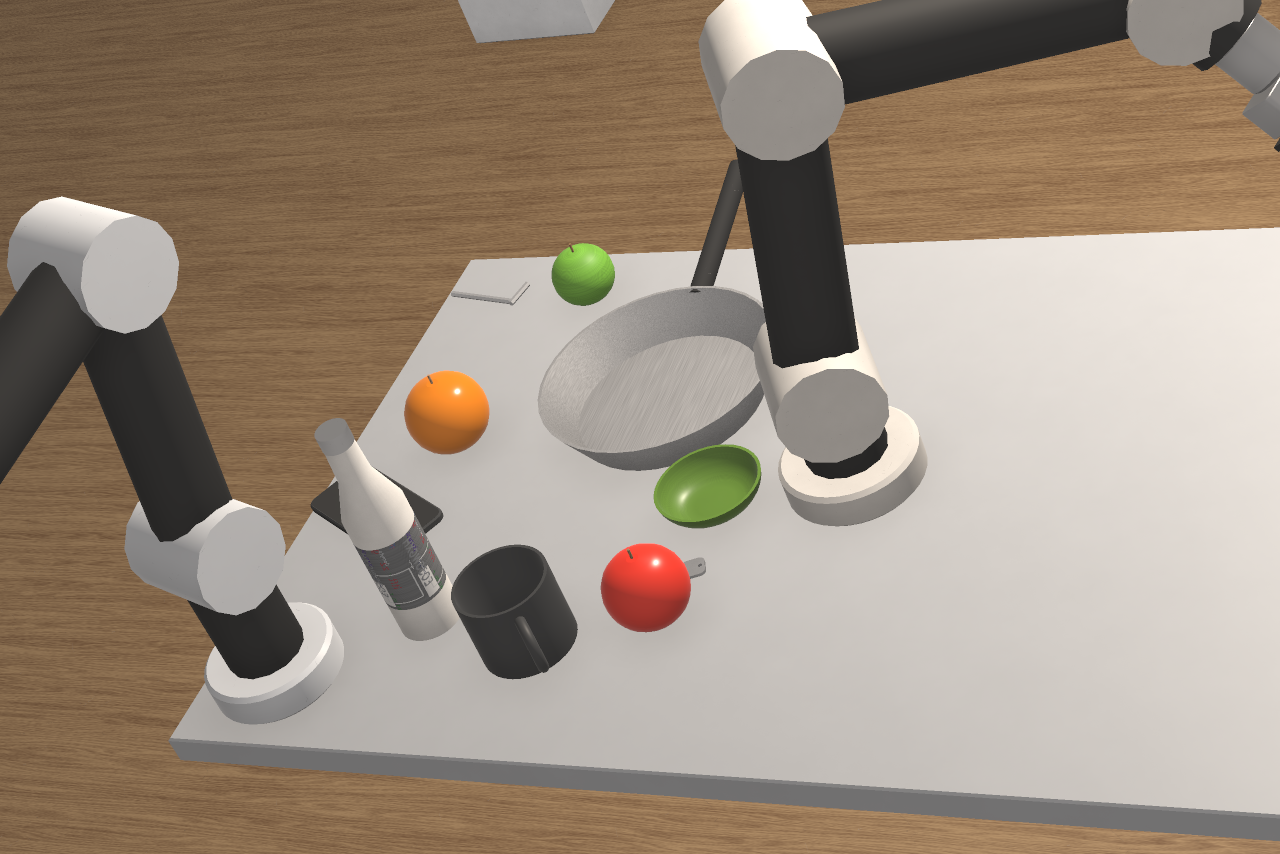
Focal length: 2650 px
I'd like the distance from the camera to the hex key at (493, 298).
about 277 centimeters

depth of the bottle at (388, 538)
about 231 centimeters

Depth comparison between the spot at pixel (250, 493) and the spot at pixel (425, 594): which is farther?
the spot at pixel (250, 493)

Need to know the nearer one: the bowl at (708, 486) or the spot at pixel (966, 116).
the bowl at (708, 486)

How far is the mug at (514, 611) from where the picture was taken?
about 226 centimeters

Estimate the camera's range to the spot at pixel (451, 434).
about 254 centimeters

Depth estimate for the spot at pixel (255, 560), please.
about 230 centimeters

Guess how far the spot at pixel (736, 317) is from the lens.
about 256 centimeters

